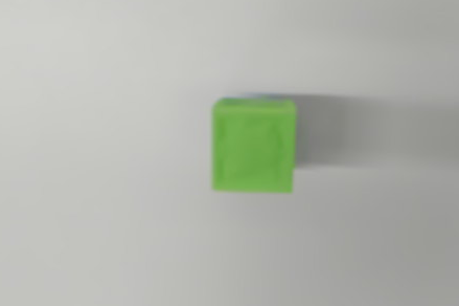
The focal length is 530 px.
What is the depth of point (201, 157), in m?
0.447
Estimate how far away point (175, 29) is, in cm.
42.1
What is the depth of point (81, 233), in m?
0.465
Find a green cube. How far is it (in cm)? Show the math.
Pixel: (252, 129)
Edge pixels: (214, 144), (294, 146)
Size in pixels = √((294 − 214)² + (146 − 144)²) = 80 px
Real size ≈ 5.2 cm
Distance from the camera = focal length × real size ÷ size in pixels = 530 × 5.2 ÷ 80 = 34.5 cm
